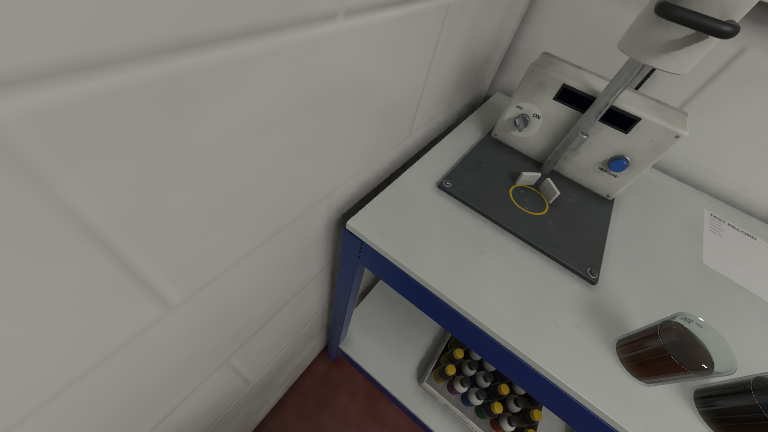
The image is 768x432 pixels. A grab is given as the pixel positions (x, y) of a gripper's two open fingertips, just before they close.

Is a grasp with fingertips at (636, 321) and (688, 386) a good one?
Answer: Yes

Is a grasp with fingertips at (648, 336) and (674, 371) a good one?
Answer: No

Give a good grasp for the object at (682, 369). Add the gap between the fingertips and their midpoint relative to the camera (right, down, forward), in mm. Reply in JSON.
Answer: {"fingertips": [[635, 319], [688, 391]], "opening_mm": 85, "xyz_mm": [348, 173, 360]}

